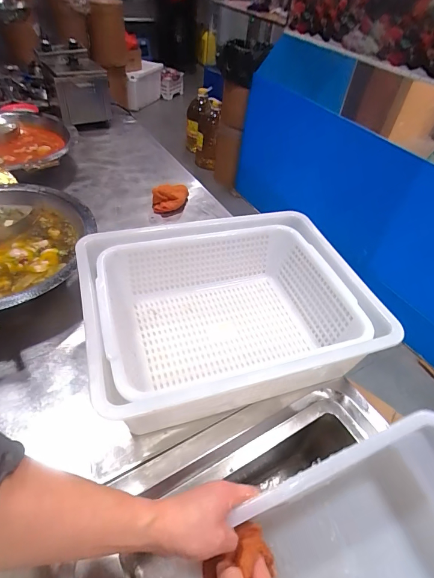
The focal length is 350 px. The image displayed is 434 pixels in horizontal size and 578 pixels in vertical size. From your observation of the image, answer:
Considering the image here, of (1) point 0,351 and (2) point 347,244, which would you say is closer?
(1) point 0,351

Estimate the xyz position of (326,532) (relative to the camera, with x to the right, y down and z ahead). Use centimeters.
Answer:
(14.9, 33.4, 47.8)

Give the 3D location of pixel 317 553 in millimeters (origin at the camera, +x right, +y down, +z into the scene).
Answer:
(135, 357, 471)

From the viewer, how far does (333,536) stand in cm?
47.6

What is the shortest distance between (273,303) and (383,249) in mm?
1440

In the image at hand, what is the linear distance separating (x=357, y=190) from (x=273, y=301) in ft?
4.592

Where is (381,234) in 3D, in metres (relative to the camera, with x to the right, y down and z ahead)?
(0.896, -0.296, 1.904)

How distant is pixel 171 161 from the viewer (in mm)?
1203

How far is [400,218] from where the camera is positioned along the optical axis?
5.843ft

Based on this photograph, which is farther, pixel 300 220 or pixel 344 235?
pixel 344 235

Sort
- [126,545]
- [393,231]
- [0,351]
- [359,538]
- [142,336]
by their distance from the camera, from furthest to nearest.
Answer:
[393,231] → [0,351] → [142,336] → [359,538] → [126,545]

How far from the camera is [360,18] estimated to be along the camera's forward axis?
1598 millimetres

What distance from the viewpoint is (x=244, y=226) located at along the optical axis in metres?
0.773

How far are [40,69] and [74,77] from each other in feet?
0.916

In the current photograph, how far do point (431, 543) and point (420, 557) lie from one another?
0.023m

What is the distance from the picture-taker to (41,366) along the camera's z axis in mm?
647

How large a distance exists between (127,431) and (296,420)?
0.293 m

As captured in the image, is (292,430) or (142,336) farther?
(142,336)

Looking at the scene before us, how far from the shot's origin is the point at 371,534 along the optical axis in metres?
0.474

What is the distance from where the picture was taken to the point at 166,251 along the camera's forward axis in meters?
0.726

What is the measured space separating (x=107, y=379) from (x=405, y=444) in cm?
42.6

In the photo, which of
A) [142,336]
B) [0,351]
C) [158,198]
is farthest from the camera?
[158,198]

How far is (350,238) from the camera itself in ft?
6.735
